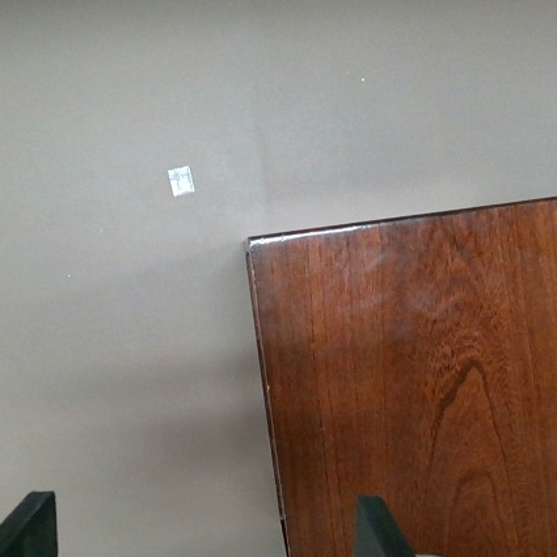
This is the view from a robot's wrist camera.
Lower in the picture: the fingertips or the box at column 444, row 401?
The fingertips.
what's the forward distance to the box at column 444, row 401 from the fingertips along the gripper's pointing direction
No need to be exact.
0.22m.
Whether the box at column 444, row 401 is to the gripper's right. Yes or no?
Yes.
